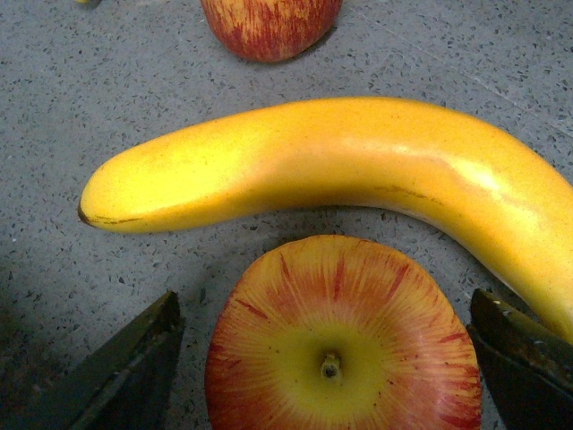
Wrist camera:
**Length of the straight line joining pixel <221, 134> and pixel <34, 176>? I need it in centimeters.**
Approximately 11.1 centimetres.

**Along the viewing direction, how far away is pixel <310, 338>? I need it in centimeters.**
Approximately 7.9 centimetres.

**What is the distance between the camera and pixel <511, 249>? I need it in centimeters.**
Approximately 11.0 centimetres.

**Which is nearer in depth, pixel <34, 176> or pixel <221, 134>?**
Pixel <221, 134>.

**In terms of distance to the camera, which is greater: pixel <70, 137> or pixel <472, 223>?**
Pixel <70, 137>.

